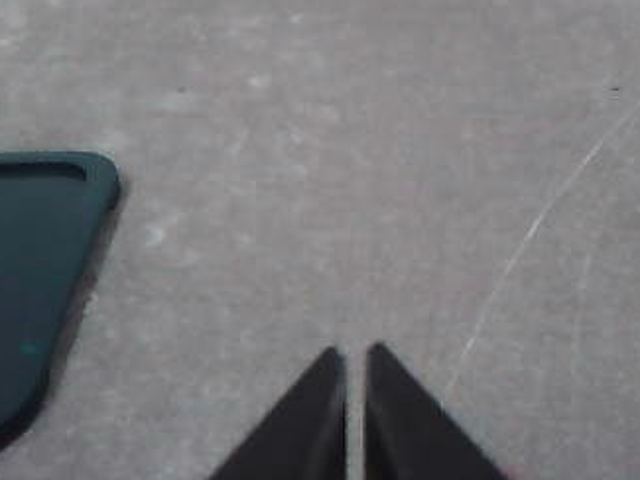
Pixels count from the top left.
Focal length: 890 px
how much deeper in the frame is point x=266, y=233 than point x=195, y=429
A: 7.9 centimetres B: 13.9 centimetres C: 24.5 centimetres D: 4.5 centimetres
A
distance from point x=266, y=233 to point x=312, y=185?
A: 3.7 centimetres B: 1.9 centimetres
A
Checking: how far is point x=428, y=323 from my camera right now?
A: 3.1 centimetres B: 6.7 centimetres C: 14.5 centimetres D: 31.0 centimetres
D
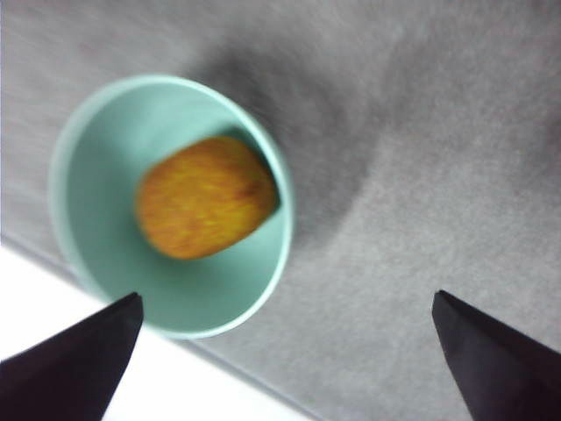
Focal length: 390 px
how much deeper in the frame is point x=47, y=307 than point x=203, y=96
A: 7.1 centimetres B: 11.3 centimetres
B
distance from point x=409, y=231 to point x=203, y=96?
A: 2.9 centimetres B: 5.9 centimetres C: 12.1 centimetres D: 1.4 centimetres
C
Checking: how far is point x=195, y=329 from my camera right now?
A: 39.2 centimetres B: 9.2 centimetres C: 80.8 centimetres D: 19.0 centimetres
D
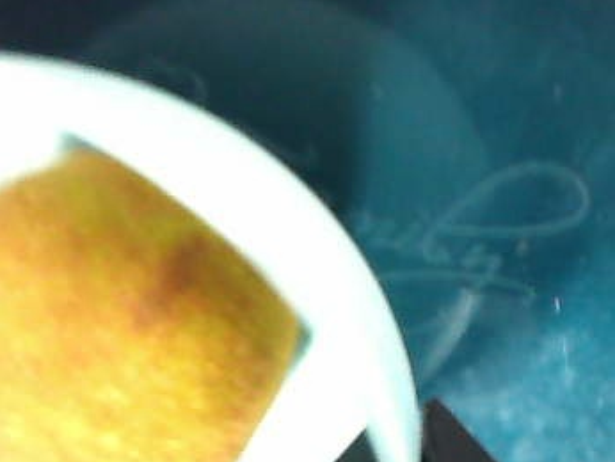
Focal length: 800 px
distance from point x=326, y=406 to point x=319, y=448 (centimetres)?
0.9 centimetres
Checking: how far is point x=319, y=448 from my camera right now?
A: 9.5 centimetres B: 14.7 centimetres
B
